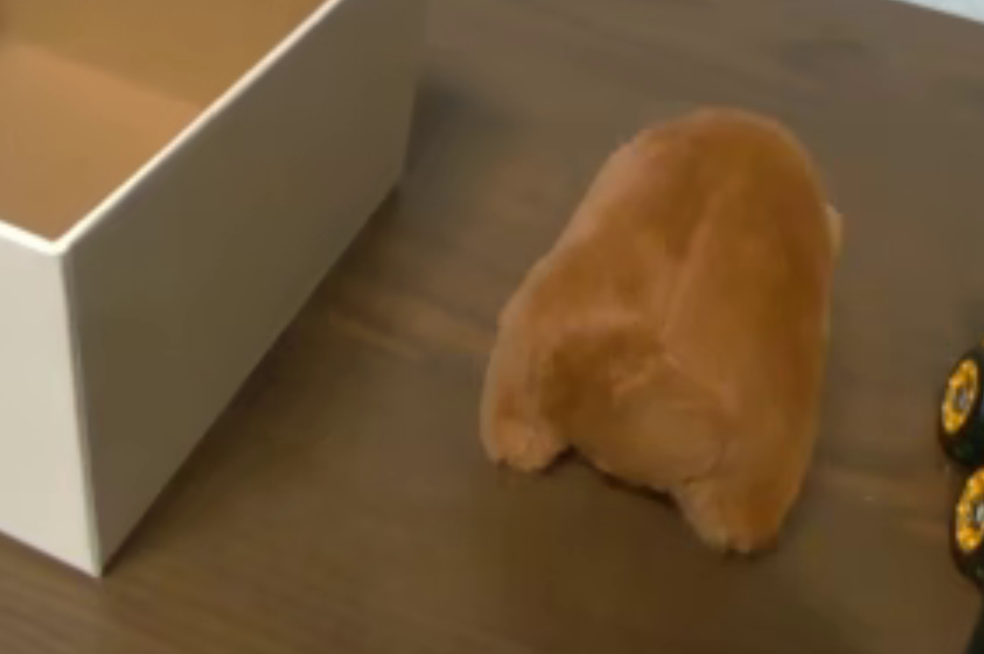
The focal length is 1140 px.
Measuring x from the photo's centre, increasing to the right, is the plush's horizontal error positive or negative? Format: JSON
=> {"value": "positive"}
Would lifting the plush straight up in the picture leave it on the right side of the image? Format: JSON
=> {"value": "yes"}
